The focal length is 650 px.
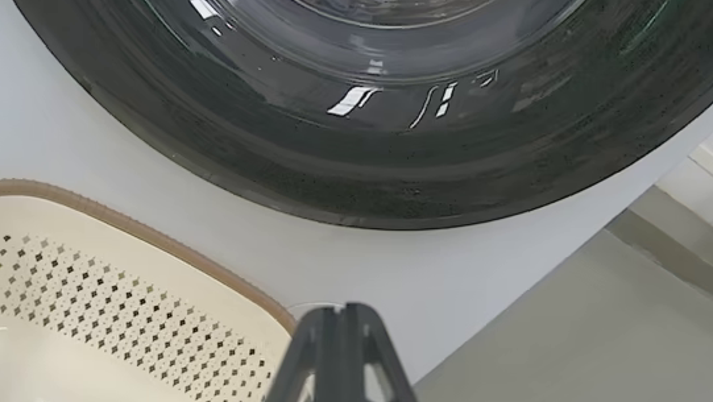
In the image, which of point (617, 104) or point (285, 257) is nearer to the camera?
point (617, 104)

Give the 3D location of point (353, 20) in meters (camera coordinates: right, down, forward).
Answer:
(-0.002, -0.116, 0.416)

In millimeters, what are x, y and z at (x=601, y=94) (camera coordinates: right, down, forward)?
(139, -60, 365)

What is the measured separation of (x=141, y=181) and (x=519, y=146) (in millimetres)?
279

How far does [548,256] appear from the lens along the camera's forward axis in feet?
1.63

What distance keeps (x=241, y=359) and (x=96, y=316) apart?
0.12m

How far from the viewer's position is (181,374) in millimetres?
535

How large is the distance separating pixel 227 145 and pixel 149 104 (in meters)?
0.05

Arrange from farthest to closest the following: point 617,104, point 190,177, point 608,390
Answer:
point 608,390 > point 190,177 > point 617,104

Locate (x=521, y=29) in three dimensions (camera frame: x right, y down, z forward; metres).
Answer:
(0.100, -0.105, 0.394)

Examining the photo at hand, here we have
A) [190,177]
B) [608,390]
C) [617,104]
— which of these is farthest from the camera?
[608,390]

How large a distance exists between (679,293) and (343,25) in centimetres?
114.7

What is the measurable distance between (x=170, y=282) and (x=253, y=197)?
12.0cm

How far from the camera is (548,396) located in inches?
32.69

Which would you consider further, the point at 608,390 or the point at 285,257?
the point at 608,390

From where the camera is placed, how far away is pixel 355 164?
0.41m

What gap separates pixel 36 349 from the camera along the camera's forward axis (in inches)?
20.04

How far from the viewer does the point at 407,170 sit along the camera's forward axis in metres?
0.41

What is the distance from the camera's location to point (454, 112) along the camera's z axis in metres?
0.40

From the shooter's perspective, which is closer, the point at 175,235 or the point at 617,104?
the point at 617,104

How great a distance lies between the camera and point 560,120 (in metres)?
0.38

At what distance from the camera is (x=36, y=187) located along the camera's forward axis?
447 millimetres

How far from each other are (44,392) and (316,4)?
357 mm
